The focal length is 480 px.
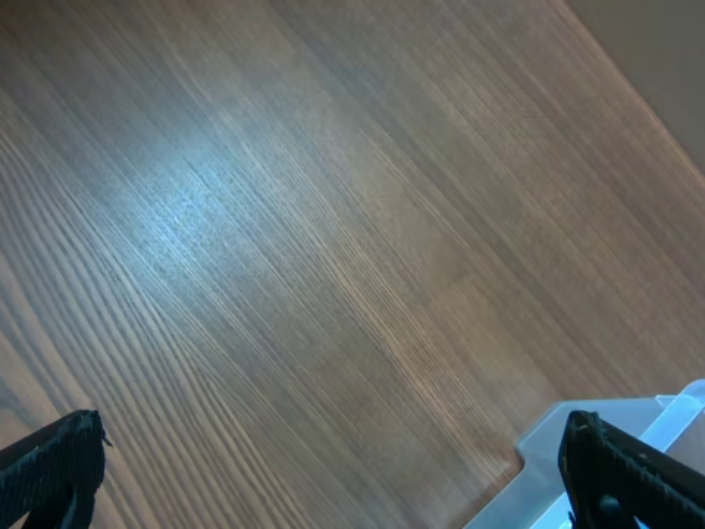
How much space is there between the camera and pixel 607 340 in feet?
1.392

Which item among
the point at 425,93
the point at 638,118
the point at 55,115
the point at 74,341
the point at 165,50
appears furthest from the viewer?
the point at 638,118

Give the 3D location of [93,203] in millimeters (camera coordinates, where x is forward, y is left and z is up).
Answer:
(350, 194, 46)

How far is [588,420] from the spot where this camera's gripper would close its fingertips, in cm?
4.8

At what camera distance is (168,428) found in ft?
1.082

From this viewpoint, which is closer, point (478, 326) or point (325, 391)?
point (325, 391)

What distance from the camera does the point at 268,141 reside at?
391mm

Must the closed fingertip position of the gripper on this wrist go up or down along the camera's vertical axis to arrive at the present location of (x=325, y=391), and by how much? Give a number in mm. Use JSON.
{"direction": "down", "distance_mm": 62}

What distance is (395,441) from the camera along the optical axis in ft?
1.193

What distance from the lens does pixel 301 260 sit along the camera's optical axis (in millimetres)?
376

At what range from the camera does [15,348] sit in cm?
31.8

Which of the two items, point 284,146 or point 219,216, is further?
point 284,146

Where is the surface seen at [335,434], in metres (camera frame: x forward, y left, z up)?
(0.355, 0.013, -0.127)

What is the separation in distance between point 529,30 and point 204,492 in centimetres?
50.5

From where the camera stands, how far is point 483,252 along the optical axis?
41.5cm

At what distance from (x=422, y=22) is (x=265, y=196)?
23.1 cm

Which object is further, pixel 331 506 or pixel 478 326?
pixel 478 326

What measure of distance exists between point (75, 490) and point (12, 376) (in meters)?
0.296

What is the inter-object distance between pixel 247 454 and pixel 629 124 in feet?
1.538

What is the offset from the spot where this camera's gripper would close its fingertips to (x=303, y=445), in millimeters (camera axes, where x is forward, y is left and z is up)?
(253, 32, -99)

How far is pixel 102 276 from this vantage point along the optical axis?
34.0 centimetres

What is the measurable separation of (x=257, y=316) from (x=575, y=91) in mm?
376

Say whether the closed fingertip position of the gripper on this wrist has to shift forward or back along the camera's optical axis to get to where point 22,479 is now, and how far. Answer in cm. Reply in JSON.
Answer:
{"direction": "back", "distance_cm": 2.6}

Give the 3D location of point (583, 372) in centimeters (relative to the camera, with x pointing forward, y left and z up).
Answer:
(41.2, -19.8, -9.2)

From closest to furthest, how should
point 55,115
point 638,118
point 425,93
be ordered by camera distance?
point 55,115 → point 425,93 → point 638,118

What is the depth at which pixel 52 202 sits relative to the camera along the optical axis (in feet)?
1.126

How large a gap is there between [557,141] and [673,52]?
188mm
